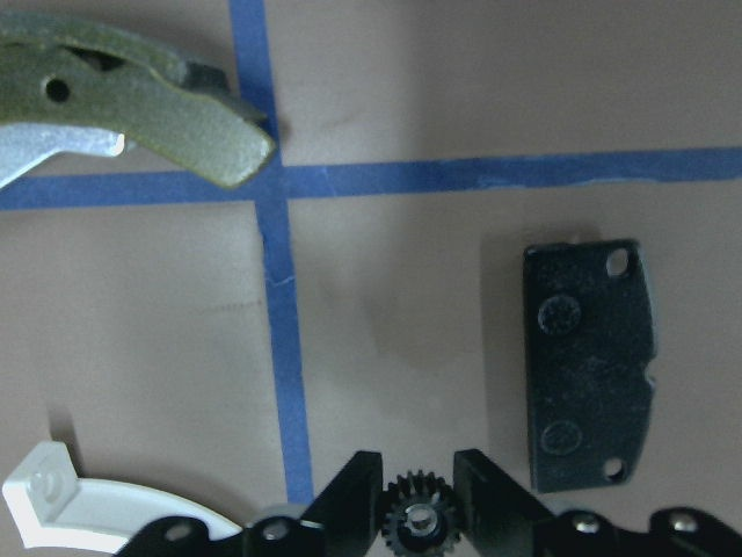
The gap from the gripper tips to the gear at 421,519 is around 0.022 meters.
